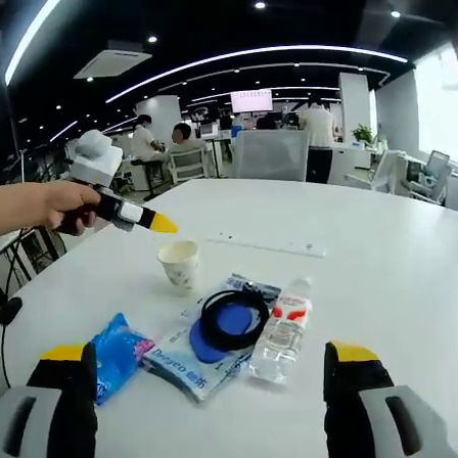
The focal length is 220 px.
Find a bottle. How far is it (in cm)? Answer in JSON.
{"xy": [276, 350], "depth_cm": 23.2}
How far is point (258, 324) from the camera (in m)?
0.302
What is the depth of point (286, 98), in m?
4.616
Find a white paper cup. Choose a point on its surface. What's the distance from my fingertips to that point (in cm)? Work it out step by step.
Where the fingertips would meet: pixel (224, 338), depth: about 12.8 cm
White paper cup: pixel (177, 265), depth: about 35.4 cm
Ahead = object depth - fingertip depth = 35.4 - 12.8 = 22.6 cm
Right of the fingertips: about -5.9 cm
Down from the fingertips: about -3.0 cm
Distance = sqrt(ahead^2 + right^2 + down^2) = sqrt(22.6^2 + (-5.9)^2 + (-3.0)^2) = 23.5 cm
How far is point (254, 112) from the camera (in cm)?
282.9
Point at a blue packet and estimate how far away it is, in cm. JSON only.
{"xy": [122, 347], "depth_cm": 27.5}
